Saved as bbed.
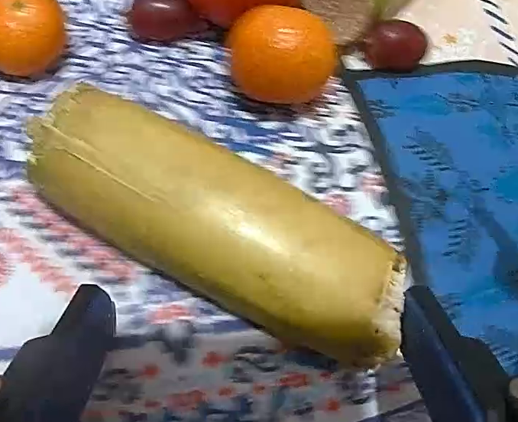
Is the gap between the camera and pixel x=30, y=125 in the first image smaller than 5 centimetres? No
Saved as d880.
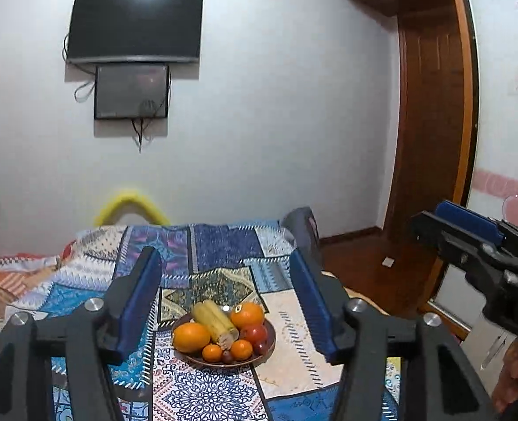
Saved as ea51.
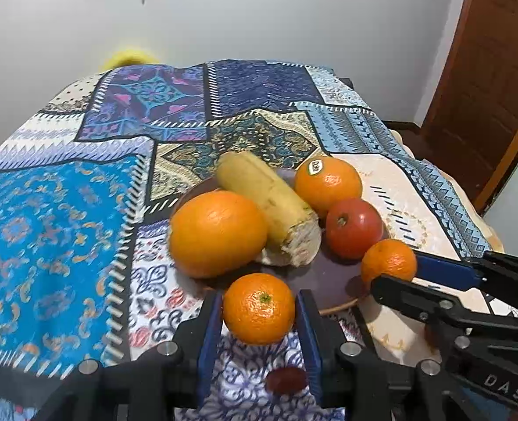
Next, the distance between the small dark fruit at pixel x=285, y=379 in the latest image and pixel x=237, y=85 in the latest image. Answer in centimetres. ~47.1 centimetres
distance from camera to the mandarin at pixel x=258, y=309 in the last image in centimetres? ~10.6 centimetres
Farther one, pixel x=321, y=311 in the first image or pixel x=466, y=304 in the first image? Pixel x=466, y=304 in the first image
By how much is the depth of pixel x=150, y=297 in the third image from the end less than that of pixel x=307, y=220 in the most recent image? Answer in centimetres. 4.8 centimetres
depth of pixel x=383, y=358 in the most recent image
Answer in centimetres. ~15.9 centimetres
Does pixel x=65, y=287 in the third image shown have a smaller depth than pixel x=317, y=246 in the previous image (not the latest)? Yes
